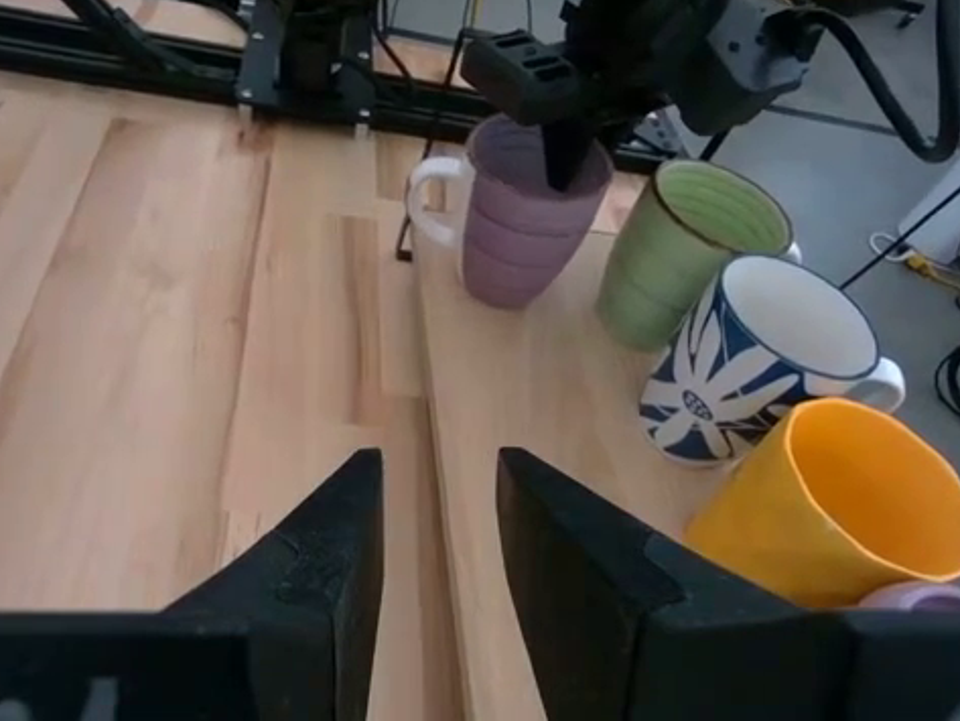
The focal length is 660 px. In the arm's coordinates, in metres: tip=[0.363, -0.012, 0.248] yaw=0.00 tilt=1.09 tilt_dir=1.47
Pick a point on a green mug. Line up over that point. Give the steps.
Green mug: pixel (691, 240)
Where the gripper would land: below the image
Offset right in the image ≈ 0.185 m
Offset up in the image ≈ 0.236 m
Image right, in the arm's axes = (cos(yaw), sin(yaw)) = (cos(0.00), sin(0.00)) = (1.000, 0.000)
Image up, in the arm's axes = (-sin(yaw), cos(yaw)) = (0.000, 1.000)
Move = offset right × image right + offset up × image up = 0.185 × (1.000, 0.000) + 0.236 × (0.000, 1.000) = (0.185, 0.236) m
Target = tip + move = (0.363, -0.012) + (0.185, 0.236) = (0.548, 0.224) m
Distance to move = √(0.185² + 0.236²) = 0.300 m
Lined up before moving (within 0.02 m)? 0.300 ≥ 0.02, so no
